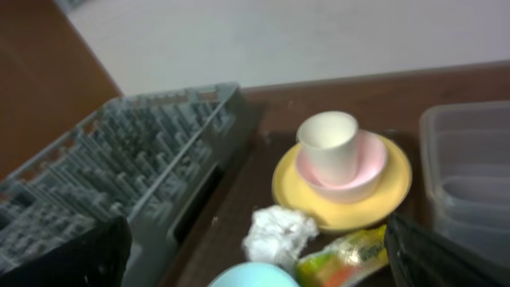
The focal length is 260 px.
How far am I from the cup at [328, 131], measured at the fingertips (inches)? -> 11.2 in
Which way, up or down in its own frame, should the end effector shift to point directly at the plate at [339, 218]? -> Down
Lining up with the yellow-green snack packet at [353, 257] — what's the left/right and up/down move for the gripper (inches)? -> 4.3 in to the right and 6.3 in down
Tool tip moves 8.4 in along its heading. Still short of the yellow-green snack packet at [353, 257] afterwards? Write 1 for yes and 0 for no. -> 0
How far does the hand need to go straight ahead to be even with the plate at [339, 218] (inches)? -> 7.4 in
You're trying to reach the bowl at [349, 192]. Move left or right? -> Right
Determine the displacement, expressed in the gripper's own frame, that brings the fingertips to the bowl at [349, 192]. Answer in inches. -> 4.6 in to the right, 4.5 in down and 7.5 in forward
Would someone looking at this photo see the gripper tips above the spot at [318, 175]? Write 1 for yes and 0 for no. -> 0
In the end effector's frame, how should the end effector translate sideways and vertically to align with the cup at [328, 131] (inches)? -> 4.0 in to the right and 2.4 in down
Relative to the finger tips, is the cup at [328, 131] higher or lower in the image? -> Higher
